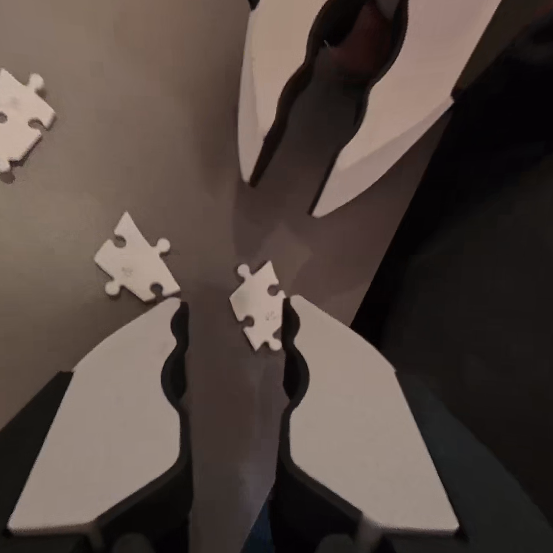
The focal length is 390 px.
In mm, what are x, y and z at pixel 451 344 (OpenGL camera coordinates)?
(80, -34, -188)

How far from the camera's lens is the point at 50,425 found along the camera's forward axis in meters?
0.07

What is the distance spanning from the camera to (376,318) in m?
0.22

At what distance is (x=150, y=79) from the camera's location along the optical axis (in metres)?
0.20

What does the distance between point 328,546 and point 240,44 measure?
0.772 feet

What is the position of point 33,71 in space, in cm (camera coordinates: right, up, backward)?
(-10.8, 8.8, -17.8)

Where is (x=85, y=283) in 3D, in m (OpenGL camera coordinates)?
(-0.080, -0.004, -0.158)

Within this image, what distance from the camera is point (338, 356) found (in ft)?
0.32

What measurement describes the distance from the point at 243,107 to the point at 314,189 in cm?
6.9

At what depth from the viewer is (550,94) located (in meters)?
0.26

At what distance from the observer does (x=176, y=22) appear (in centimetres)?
21.5

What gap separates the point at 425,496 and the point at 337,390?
0.091ft

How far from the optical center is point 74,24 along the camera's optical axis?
0.632 feet

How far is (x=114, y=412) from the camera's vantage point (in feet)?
0.25

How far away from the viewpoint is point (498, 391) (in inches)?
6.55
